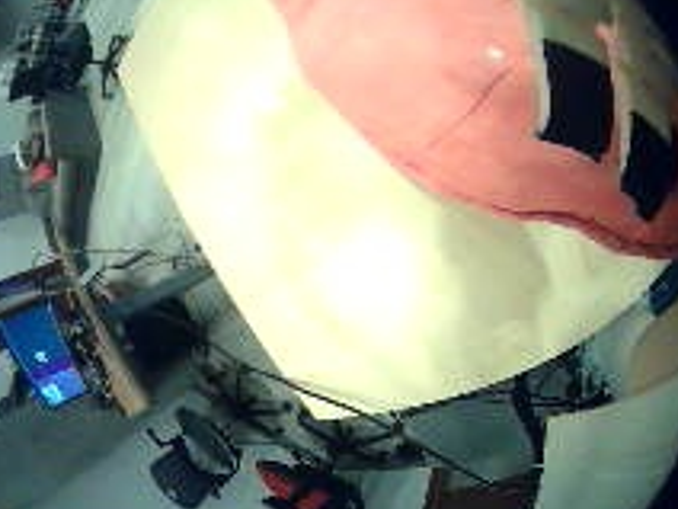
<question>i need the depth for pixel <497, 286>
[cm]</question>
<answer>19.6</answer>
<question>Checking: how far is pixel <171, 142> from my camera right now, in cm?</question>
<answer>27.5</answer>
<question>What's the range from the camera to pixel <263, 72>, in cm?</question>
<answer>20.7</answer>
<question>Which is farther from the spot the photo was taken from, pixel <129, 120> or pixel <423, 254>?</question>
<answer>pixel <129, 120></answer>
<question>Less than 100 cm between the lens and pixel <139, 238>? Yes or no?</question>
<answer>No.</answer>
